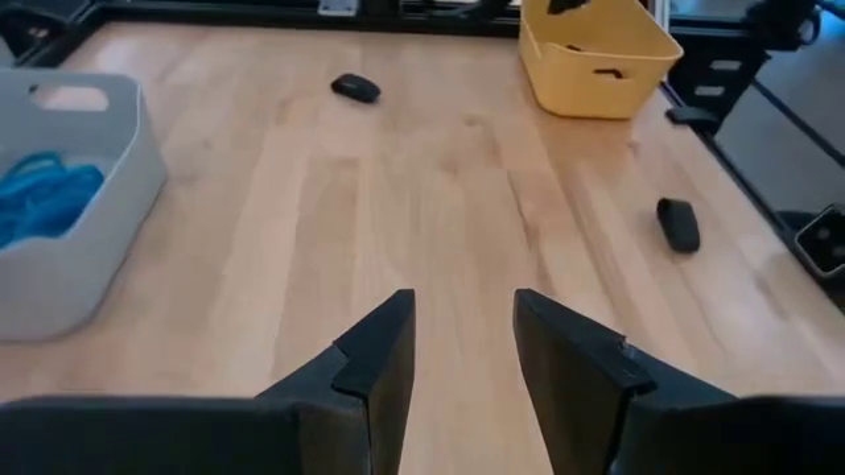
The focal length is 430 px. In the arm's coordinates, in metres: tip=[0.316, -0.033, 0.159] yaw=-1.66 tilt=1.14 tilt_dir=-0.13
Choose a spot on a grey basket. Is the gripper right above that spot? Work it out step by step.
Grey basket: pixel (57, 271)
Where the gripper would land: below the image
Gap right in the image ≈ -0.216 m
Gap up in the image ≈ 0.098 m
Image right, in the arm's axes = (cos(yaw), sin(yaw)) = (cos(-1.66), sin(-1.66)) = (-0.089, -0.996)
Image up, in the arm's axes = (-sin(yaw), cos(yaw)) = (0.996, -0.089)
Move = gap right × image right + gap up × image up = -0.216 × (-0.089, -0.996) + 0.098 × (0.996, -0.089) = (0.117, 0.206) m
New position = tip + move = (0.316, -0.033) + (0.117, 0.206) = (0.433, 0.173) m
Length of the move = √(0.117² + 0.206²) = 0.237 m
Lined up (within 0.02 m)? 0.237 ≥ 0.02, so no
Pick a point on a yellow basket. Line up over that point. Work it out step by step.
Yellow basket: pixel (588, 61)
Where the gripper would land: below the image
Gap right in the image ≈ 0.158 m
Gap up in the image ≈ 0.360 m
Image right, in the arm's axes = (cos(yaw), sin(yaw)) = (cos(-1.66), sin(-1.66)) = (-0.089, -0.996)
Image up, in the arm's axes = (-sin(yaw), cos(yaw)) = (0.996, -0.089)
Move = gap right × image right + gap up × image up = 0.158 × (-0.089, -0.996) + 0.360 × (0.996, -0.089) = (0.344, -0.189) m
New position = tip + move = (0.316, -0.033) + (0.344, -0.189) = (0.660, -0.222) m
Length of the move = √(0.344² + (-0.189)²) = 0.393 m
Lined up before the move (within 0.02 m)? 0.393 ≥ 0.02, so no
